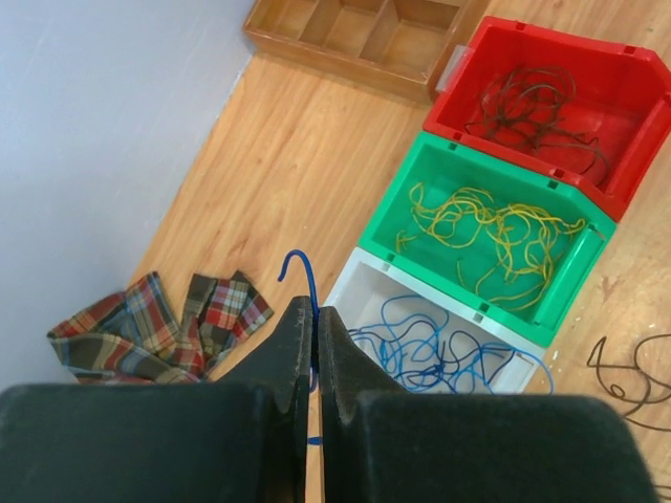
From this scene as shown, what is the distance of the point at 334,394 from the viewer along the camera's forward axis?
3.00 inches

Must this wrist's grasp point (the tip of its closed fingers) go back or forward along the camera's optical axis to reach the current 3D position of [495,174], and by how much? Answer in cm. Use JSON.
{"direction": "forward", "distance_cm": 24.3}

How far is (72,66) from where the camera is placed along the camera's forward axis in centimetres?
43.4

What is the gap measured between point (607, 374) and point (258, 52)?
1.797 ft

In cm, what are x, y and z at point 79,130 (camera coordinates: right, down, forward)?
(-27.2, -12.8, 46.8)

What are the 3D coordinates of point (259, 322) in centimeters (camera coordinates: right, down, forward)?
(-8.9, 8.2, 52.3)

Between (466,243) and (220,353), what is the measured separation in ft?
1.006

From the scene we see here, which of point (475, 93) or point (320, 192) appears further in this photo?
point (320, 192)

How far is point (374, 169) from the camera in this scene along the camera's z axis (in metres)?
0.513

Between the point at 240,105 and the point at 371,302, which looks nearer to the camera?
the point at 371,302

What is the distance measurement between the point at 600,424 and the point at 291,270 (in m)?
0.498

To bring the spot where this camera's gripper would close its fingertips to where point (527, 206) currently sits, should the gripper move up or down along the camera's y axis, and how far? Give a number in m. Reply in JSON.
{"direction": "up", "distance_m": 0.060}

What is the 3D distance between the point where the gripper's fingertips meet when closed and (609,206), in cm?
32.8

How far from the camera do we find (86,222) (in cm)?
52.4

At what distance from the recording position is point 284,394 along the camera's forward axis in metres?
0.075

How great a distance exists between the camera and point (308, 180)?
1.776ft

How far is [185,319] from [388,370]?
25.8cm

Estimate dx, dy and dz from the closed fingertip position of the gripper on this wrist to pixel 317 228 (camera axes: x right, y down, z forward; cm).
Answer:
(-1.5, -4.6, 37.6)

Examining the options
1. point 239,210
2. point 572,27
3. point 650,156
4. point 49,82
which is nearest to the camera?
point 650,156

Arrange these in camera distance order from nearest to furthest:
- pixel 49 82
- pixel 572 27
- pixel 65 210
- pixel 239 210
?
pixel 49 82 → pixel 572 27 → pixel 65 210 → pixel 239 210

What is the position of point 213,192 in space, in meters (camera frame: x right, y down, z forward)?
(-0.162, -0.078, 0.592)

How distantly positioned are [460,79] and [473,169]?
0.083 m

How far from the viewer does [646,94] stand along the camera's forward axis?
39.0 centimetres

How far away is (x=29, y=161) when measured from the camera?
1.446 ft

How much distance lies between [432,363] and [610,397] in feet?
0.496

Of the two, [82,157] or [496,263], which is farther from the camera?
[82,157]

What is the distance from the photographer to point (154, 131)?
0.544 metres
